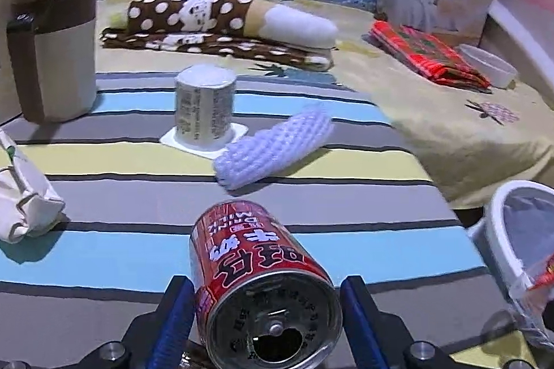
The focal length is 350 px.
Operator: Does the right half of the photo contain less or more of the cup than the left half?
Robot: More.
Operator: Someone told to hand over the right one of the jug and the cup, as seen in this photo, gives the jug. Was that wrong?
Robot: Yes.
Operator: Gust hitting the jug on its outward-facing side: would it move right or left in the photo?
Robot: Right.
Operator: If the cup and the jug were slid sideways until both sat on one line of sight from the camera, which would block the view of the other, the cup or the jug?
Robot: The cup.
